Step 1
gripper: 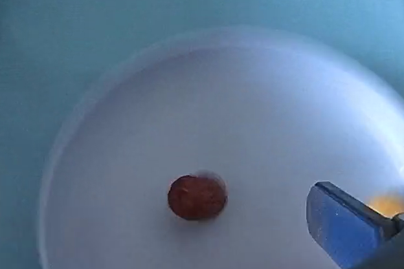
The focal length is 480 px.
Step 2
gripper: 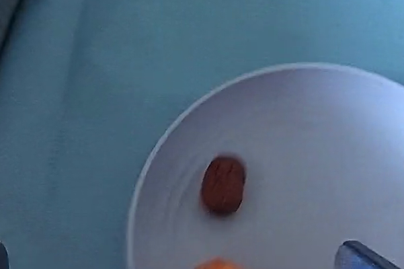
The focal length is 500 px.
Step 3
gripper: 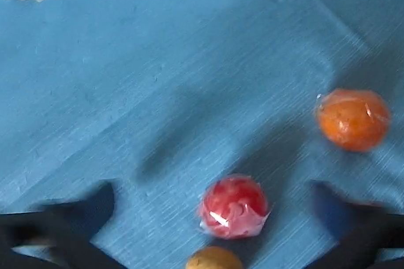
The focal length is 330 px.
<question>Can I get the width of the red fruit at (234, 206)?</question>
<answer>1.2 inches.</answer>
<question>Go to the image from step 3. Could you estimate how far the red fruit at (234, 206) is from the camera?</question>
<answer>5.4 inches.</answer>
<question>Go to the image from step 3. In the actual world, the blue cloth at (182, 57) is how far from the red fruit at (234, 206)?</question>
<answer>3.9 inches.</answer>
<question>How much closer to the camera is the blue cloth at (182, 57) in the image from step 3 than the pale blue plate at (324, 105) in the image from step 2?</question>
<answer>2.8 inches.</answer>
